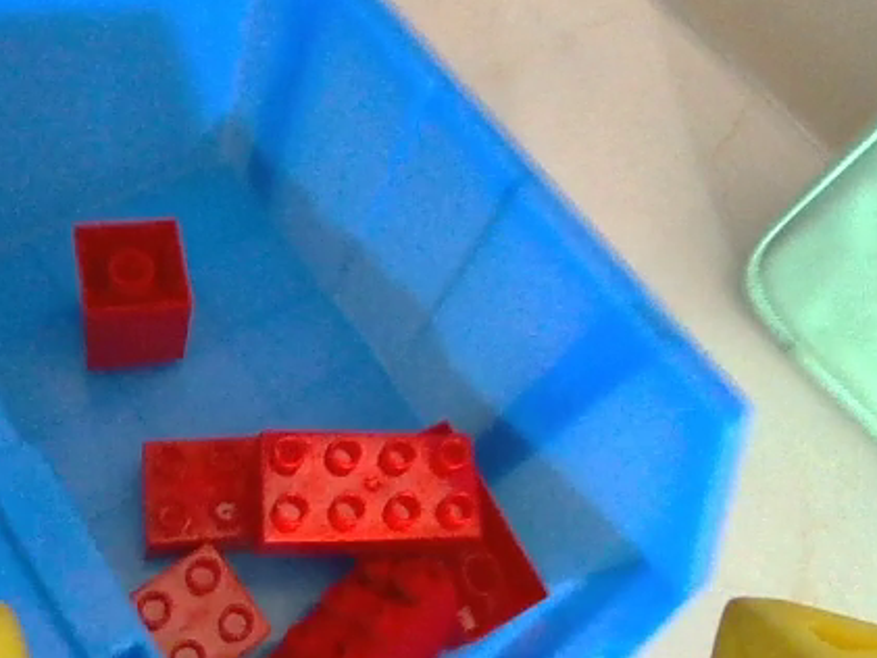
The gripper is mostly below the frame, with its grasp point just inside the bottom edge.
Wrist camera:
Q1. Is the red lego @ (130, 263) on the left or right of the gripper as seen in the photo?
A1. Left, no doubt.

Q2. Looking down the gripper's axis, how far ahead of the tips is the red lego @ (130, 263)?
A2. 165mm along the approach axis.

